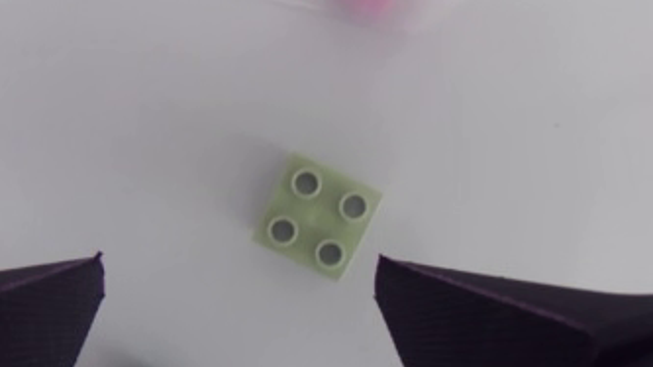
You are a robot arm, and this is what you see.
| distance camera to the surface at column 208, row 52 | 154 millimetres |
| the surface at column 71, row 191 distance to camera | 152 millimetres |
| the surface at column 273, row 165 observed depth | 155 millimetres |
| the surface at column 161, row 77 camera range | 153 millimetres |
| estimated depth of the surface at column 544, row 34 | 160 millimetres |
